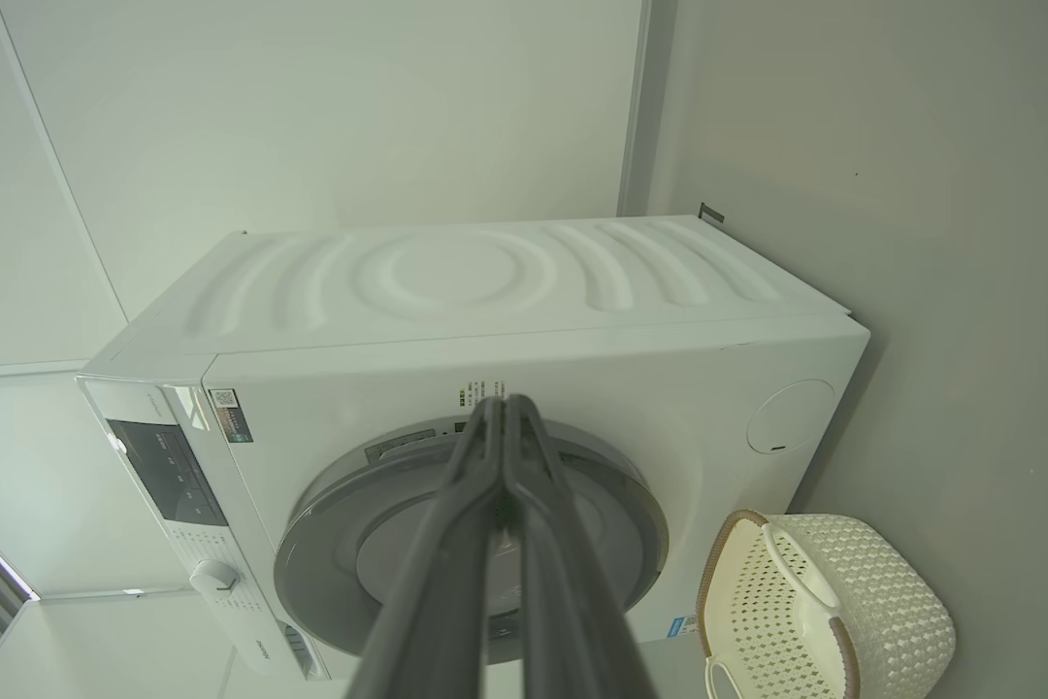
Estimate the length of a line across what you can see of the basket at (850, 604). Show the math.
True size: about 29.8 cm
Endpoints: (698, 604), (941, 604)
Apparent size = 941 - 698 = 243 px
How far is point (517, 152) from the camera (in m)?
0.98
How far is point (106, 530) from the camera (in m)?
1.28
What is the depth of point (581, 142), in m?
0.98
